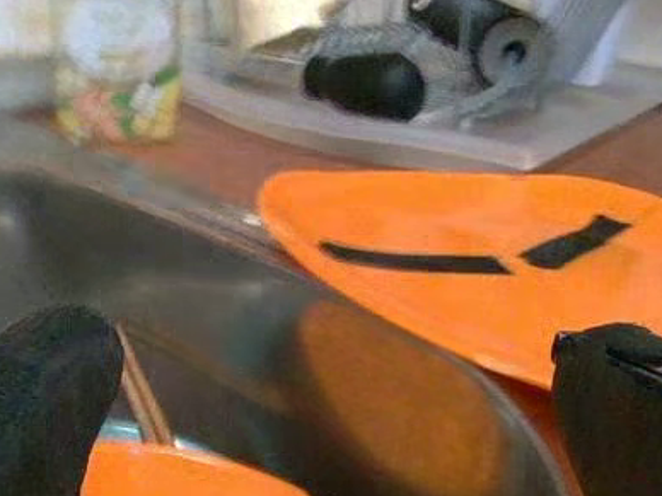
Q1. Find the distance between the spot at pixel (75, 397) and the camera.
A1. 8.0 centimetres or so.

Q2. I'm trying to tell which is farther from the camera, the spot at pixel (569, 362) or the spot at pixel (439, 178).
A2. That's the spot at pixel (439, 178).

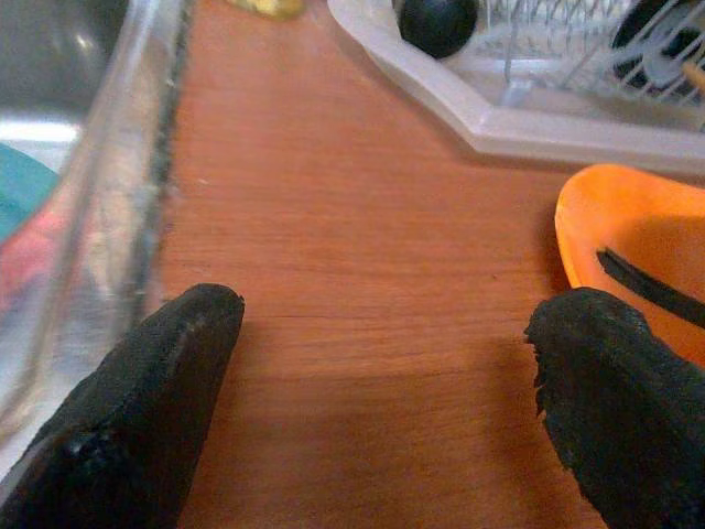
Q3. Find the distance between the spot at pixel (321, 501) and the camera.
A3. 9.8 centimetres or so.

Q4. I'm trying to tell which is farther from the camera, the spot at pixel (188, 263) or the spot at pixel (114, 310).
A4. That's the spot at pixel (188, 263).

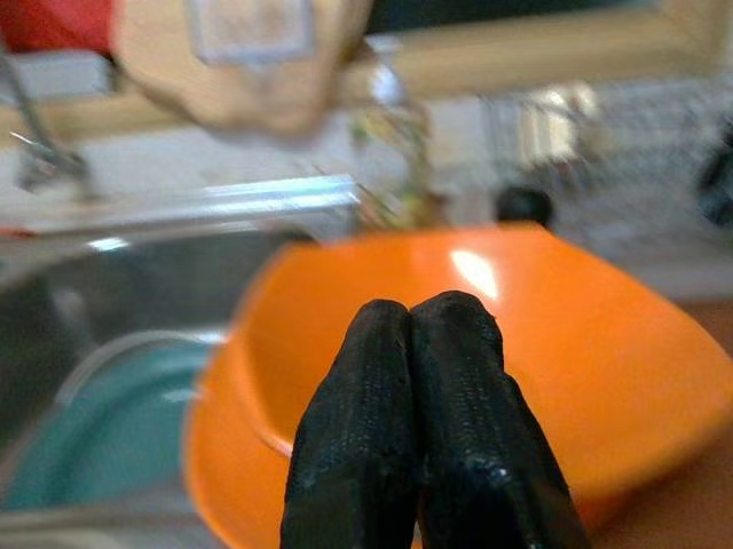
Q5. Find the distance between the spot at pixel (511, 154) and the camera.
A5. 54.9 centimetres or so.

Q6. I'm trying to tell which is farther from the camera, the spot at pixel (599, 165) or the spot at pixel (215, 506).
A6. That's the spot at pixel (599, 165).

